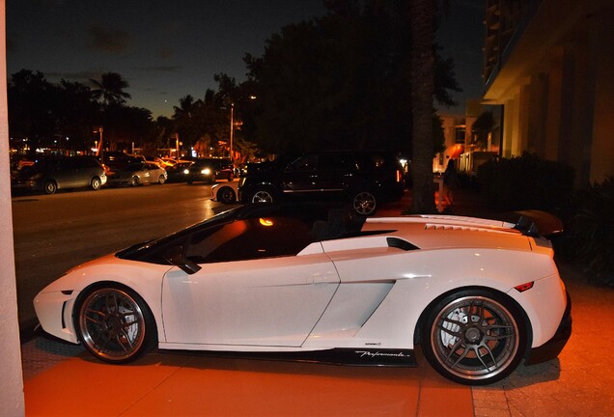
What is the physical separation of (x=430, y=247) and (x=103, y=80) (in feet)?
256

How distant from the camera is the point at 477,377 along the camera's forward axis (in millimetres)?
4512

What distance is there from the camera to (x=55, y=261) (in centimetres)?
1011

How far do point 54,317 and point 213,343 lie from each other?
154 cm

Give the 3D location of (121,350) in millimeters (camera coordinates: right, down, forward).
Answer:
(-1627, 1247, 5078)

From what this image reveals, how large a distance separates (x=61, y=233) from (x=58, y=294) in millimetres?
9223

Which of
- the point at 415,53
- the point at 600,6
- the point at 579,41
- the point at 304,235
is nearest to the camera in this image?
the point at 304,235

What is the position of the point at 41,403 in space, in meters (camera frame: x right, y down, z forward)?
(-2.02, 1.48, 4.41)

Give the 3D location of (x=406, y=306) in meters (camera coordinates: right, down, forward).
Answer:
(0.77, 0.75, 4.46)

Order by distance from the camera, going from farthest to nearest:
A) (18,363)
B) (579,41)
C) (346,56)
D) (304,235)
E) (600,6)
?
(346,56) → (579,41) → (600,6) → (304,235) → (18,363)

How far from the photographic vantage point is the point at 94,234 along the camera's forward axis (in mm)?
13445

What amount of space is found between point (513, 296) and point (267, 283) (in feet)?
6.23

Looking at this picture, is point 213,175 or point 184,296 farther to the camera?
point 213,175

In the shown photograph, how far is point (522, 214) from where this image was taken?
5.73 meters

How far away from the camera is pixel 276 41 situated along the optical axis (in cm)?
3438

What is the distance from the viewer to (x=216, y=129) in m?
75.6

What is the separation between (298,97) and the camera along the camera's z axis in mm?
31250

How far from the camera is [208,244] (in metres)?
7.39

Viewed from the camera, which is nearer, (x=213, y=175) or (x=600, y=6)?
(x=600, y=6)

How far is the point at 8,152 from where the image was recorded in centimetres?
329

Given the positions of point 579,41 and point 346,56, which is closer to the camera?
point 579,41

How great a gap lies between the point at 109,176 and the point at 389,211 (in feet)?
66.6

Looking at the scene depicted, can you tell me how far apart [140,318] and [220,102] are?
6999 cm
